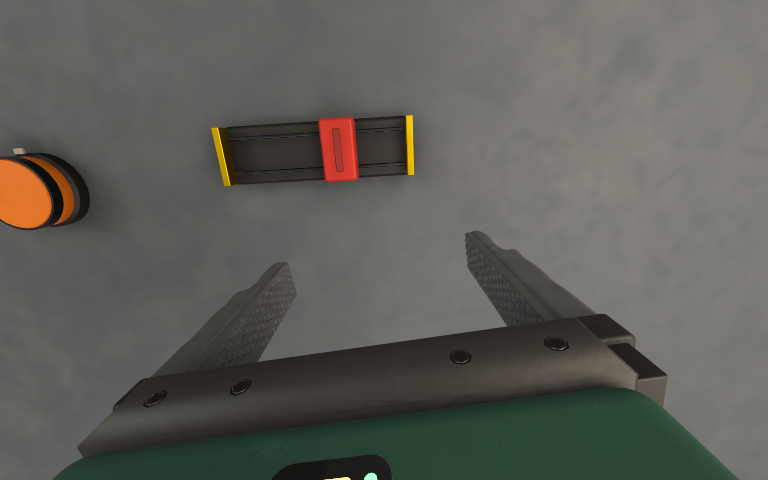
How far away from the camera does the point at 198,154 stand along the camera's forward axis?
0.27 metres

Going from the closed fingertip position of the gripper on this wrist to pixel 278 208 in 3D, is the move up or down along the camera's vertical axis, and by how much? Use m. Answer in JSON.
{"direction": "up", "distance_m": 0.046}

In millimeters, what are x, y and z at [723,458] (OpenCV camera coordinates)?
(445, 286, 386)

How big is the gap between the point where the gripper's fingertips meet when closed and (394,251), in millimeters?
114

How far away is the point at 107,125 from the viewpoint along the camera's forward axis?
0.861 feet

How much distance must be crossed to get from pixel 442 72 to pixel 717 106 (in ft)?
0.79

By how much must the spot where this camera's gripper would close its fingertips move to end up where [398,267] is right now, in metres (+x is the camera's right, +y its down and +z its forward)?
(0.019, 0.013, 0.119)

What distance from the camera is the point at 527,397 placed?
2.16 inches

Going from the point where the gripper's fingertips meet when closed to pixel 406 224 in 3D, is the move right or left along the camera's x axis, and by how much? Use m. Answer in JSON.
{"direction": "right", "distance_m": 0.026}

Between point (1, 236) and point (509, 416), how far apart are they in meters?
0.47

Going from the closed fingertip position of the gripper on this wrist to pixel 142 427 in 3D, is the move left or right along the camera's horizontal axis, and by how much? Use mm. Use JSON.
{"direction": "left", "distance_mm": 46}

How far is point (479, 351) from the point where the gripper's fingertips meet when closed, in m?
0.12

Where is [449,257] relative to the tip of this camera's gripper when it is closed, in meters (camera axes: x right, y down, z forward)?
(0.071, 0.002, 0.115)

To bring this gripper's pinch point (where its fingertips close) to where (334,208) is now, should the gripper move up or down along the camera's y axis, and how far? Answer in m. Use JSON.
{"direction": "up", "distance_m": 0.046}

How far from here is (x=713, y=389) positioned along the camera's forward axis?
35.1cm

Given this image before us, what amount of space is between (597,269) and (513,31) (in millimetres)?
240

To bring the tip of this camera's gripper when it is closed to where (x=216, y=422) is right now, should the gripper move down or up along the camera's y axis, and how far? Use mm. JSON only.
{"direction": "down", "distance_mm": 21}

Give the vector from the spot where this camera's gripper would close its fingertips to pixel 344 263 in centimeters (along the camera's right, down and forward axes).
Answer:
(-3.7, 0.9, 11.8)

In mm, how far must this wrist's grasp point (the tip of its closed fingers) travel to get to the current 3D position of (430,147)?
137

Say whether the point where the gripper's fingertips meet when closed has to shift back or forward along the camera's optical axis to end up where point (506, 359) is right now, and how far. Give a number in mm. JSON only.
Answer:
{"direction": "back", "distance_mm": 123}
